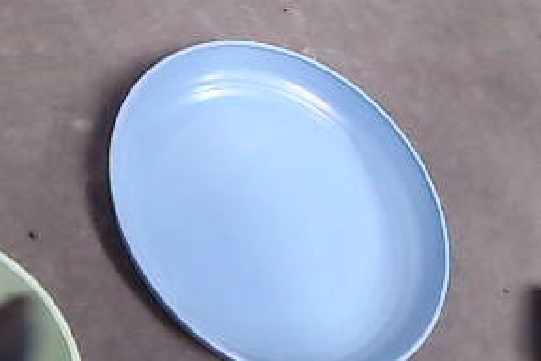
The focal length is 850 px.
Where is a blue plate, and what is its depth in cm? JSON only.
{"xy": [278, 211], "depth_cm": 46.6}
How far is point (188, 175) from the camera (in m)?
0.45
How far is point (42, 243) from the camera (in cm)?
39.2
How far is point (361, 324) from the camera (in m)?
0.44
